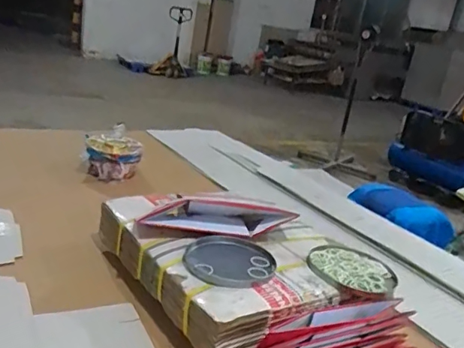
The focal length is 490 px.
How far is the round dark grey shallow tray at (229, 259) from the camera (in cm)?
91.1
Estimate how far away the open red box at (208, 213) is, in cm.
102.9
